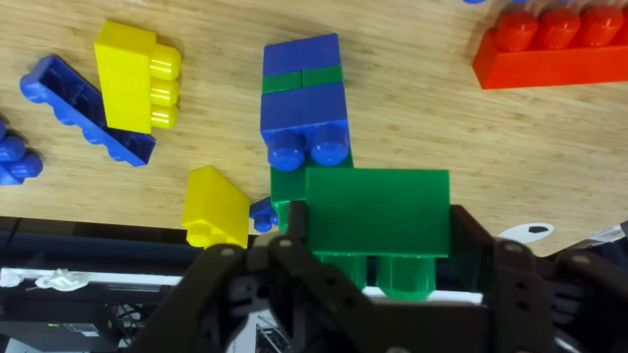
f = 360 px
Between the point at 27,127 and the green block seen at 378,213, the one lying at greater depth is the point at 27,127.
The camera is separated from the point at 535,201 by twenty-two inches.
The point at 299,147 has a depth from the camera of ten inches.
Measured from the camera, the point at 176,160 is seventeen inches away.
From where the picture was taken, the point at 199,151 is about seventeen inches away.
